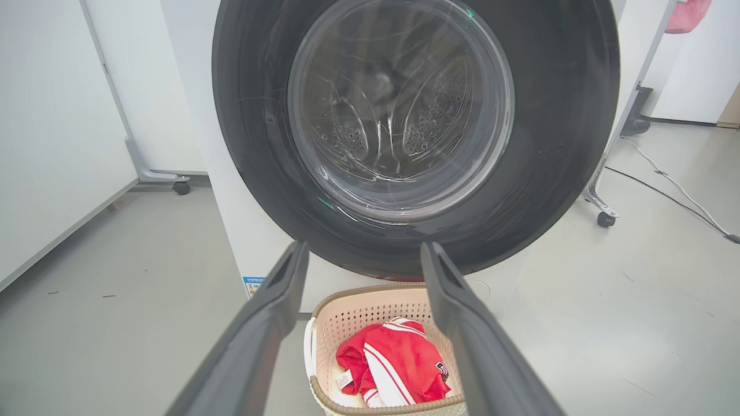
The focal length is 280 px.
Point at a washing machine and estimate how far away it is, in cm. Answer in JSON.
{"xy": [402, 119], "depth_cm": 44.7}
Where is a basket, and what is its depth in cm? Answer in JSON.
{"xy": [355, 308], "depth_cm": 55.4}
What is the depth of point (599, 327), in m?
0.66
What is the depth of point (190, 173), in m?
1.15
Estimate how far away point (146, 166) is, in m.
1.10
